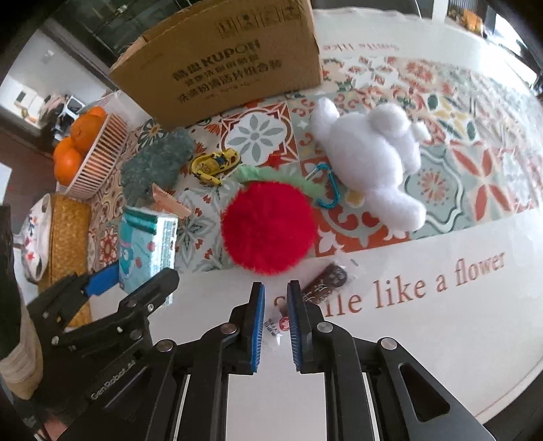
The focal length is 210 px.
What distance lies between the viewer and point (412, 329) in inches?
5.88

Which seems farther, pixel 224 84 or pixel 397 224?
pixel 224 84

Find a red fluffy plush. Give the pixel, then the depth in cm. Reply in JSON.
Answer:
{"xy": [268, 227], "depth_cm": 14.7}

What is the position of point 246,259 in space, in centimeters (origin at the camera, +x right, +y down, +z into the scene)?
(-2.1, 1.9, 15.6)

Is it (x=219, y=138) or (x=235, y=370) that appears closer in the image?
(x=235, y=370)

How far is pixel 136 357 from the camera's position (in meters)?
0.074

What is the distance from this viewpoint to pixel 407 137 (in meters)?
0.133

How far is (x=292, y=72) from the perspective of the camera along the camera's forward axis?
0.194m

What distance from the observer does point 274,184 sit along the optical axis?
0.505ft

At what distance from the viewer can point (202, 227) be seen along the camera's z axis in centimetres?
22.3

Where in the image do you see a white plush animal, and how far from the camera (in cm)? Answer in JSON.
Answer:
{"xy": [373, 159], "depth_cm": 14.0}

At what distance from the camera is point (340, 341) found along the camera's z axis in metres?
0.066

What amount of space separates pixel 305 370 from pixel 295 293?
0.042 metres

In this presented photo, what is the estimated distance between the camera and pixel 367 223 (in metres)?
0.180

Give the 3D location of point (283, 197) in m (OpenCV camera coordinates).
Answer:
(0.006, -0.025, 0.148)

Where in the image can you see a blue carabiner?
[328,190]

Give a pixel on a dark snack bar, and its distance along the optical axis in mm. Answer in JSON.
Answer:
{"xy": [322, 283], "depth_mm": 168}

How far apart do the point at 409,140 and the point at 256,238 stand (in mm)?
149

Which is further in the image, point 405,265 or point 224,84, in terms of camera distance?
point 224,84

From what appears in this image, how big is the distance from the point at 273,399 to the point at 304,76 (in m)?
0.368

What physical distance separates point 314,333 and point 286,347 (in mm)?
123
